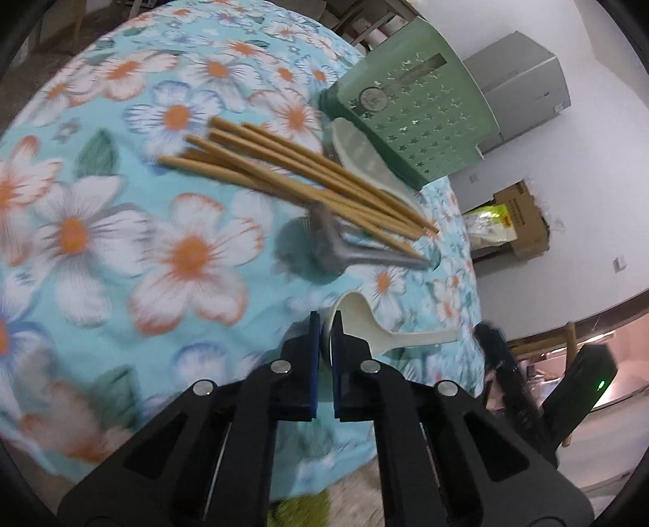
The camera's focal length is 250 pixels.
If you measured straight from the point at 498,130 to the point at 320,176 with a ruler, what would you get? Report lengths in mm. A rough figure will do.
201
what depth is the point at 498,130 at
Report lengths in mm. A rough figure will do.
189
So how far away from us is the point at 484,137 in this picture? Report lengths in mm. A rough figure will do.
204
